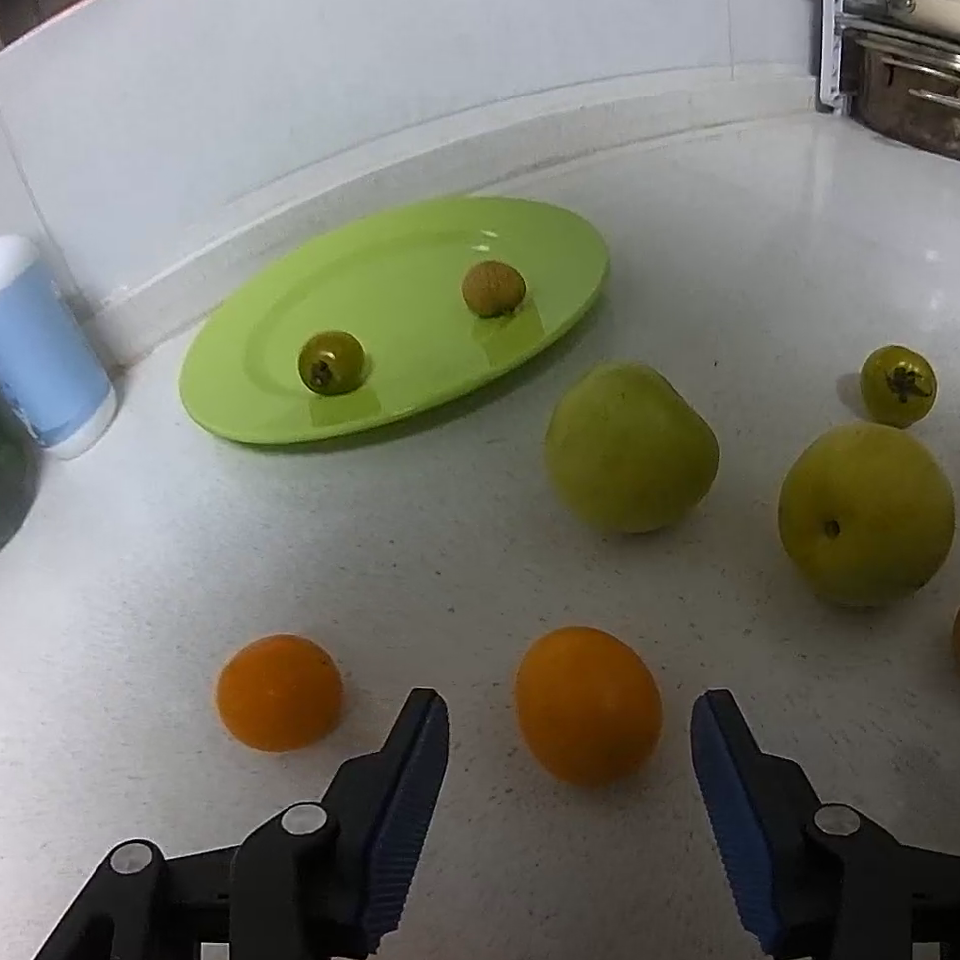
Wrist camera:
Please work out how wide the green fruit at (628, 454) is.
1) 7 millimeters
2) 13 millimeters
3) 48 millimeters
4) 25 millimeters
3
Determine whether the green plate or the green fruit at (628, 454) is closer to the camera.
1) the green fruit
2) the green plate
1
I'm wondering how far the brown fruit at (489, 288) is from the green fruit at (628, 454).
1) 19 millimeters
2) 140 millimeters
3) 37 millimeters
4) 72 millimeters
2
